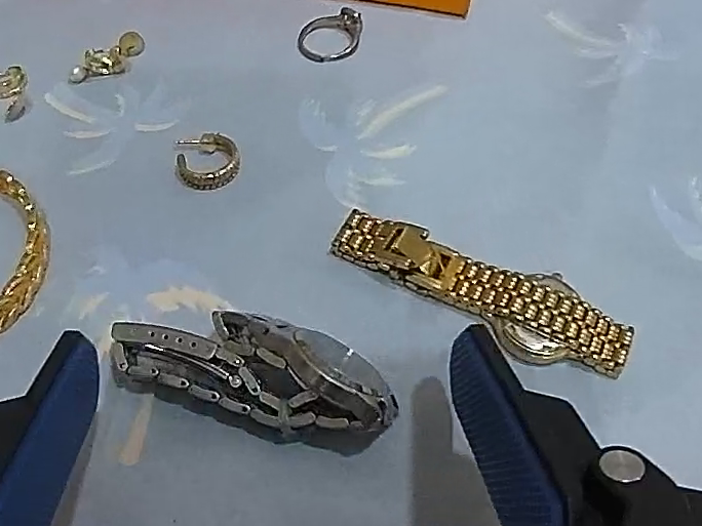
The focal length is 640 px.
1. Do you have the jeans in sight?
no
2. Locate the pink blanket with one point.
not in frame
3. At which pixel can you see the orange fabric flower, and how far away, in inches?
not in the image
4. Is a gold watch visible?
yes
